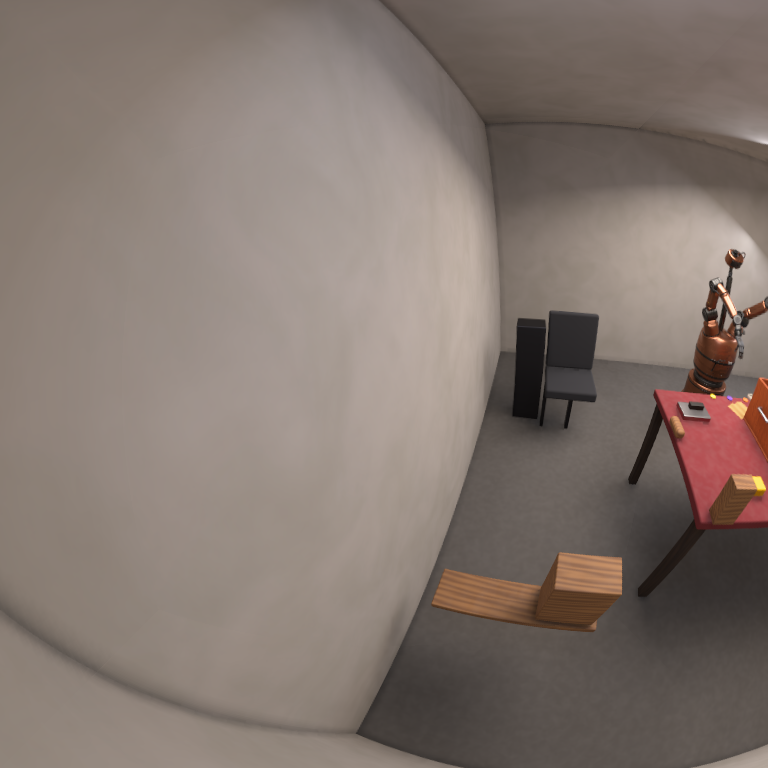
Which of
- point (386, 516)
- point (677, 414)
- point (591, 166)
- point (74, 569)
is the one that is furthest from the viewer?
point (591, 166)

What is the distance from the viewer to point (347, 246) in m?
0.65

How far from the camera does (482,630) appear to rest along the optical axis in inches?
51.93

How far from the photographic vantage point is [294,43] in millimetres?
373

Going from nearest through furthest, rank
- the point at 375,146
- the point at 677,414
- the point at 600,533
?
the point at 375,146, the point at 677,414, the point at 600,533

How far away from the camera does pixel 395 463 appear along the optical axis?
3.268 ft

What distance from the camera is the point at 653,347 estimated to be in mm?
2937

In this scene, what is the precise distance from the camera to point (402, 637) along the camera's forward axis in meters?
1.33

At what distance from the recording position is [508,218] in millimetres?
2997

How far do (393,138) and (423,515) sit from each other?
1408 mm

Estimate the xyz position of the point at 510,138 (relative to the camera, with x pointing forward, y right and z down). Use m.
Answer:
(2.519, 1.255, -2.436)

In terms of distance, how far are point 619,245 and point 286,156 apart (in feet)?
11.54

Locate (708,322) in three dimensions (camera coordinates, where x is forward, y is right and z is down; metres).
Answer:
(1.638, 2.449, -0.464)

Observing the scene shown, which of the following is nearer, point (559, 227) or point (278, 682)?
point (278, 682)

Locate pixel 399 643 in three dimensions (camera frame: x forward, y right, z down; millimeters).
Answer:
(1302, 77, 1283)

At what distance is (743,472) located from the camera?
34.38 inches

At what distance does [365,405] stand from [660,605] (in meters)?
1.96

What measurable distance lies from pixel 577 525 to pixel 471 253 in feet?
5.94

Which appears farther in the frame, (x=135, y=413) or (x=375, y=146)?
(x=375, y=146)

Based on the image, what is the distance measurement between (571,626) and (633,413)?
2347mm

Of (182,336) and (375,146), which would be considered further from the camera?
(375,146)

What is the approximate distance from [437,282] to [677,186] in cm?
321.7

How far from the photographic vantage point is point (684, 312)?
2565 mm
